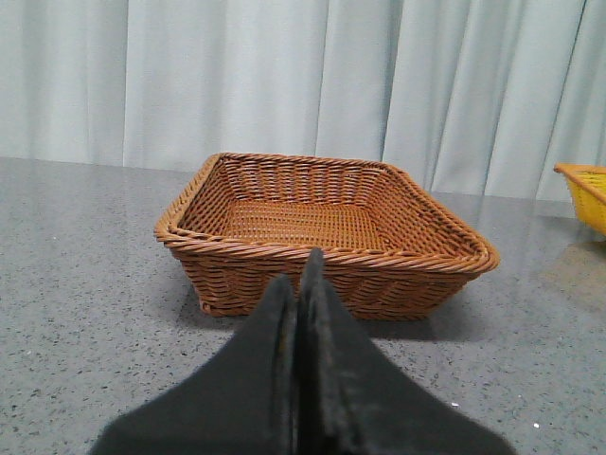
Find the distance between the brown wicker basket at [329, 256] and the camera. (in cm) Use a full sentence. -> From where the picture was taken, the brown wicker basket at [329, 256] is about 30 cm away.
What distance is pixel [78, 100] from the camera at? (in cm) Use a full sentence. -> The distance from the camera to pixel [78, 100] is 75 cm.
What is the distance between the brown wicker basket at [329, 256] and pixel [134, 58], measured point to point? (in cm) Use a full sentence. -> The segment joining the brown wicker basket at [329, 256] and pixel [134, 58] has a length of 58 cm.
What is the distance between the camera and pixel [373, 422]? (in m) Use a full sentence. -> Seen from the camera, pixel [373, 422] lies at a depth of 0.06 m.
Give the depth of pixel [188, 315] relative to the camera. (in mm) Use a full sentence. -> The depth of pixel [188, 315] is 337 mm.
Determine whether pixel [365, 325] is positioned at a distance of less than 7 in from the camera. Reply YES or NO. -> NO
